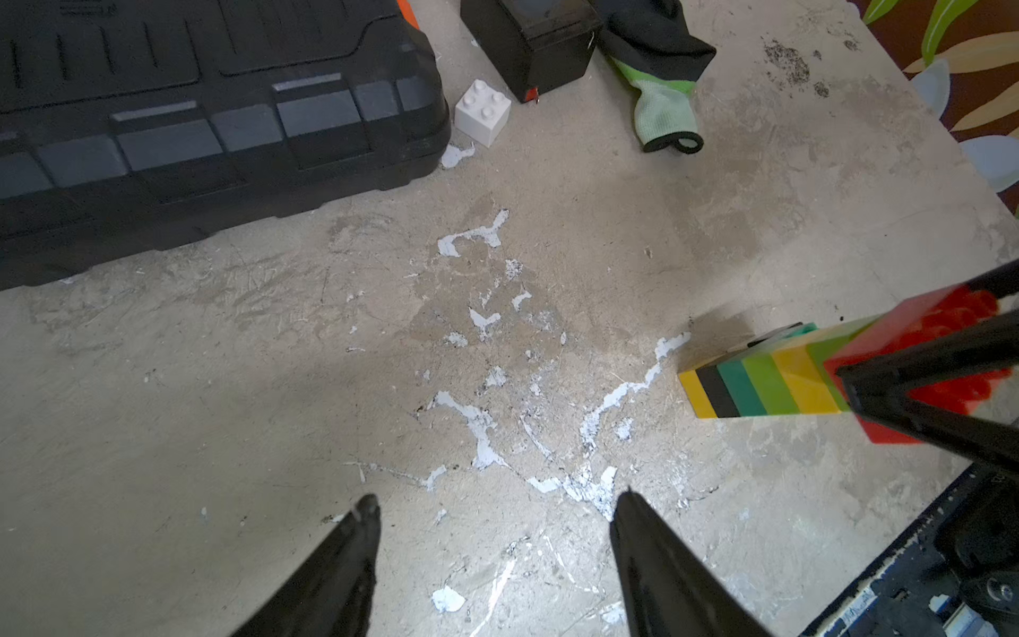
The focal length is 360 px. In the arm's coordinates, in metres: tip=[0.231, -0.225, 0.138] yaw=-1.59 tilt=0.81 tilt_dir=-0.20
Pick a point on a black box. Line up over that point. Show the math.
Black box: at (535, 36)
Spot straight below the gripper: (467, 475)
Gap right in the image ≈ 0.037 m
Gap up in the image ≈ 0.278 m
Image right, in the arm's axes = (cos(yaw), sin(yaw)) = (cos(-1.59), sin(-1.59)) = (-0.019, -1.000)
Image up, in the arm's axes = (-sin(yaw), cos(yaw)) = (1.000, -0.019)
Move = gap right × image right + gap up × image up = 0.037 × (-0.019, -1.000) + 0.278 × (1.000, -0.019) = (0.277, -0.042) m
New position = tip + move = (0.231, -0.225) + (0.277, -0.042) = (0.508, -0.267) m
Distance to move = √(0.277² + (-0.042)²) = 0.280 m
Lined up before moving (within 0.02 m)? 0.280 ≥ 0.02, so no
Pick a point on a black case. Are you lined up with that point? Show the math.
Black case: at (189, 118)
Spot straight below the gripper: (467, 475)
Gap right in the image ≈ -0.138 m
Gap up in the image ≈ 0.149 m
Image right, in the arm's axes = (cos(yaw), sin(yaw)) = (cos(-1.59), sin(-1.59)) = (-0.019, -1.000)
Image up, in the arm's axes = (-sin(yaw), cos(yaw)) = (1.000, -0.019)
Move = gap right × image right + gap up × image up = -0.138 × (-0.019, -1.000) + 0.149 × (1.000, -0.019) = (0.152, 0.135) m
New position = tip + move = (0.231, -0.225) + (0.152, 0.135) = (0.383, -0.090) m
Distance to move = √(0.152² + 0.135²) = 0.203 m
Lined up (within 0.02 m)? 0.203 ≥ 0.02, so no
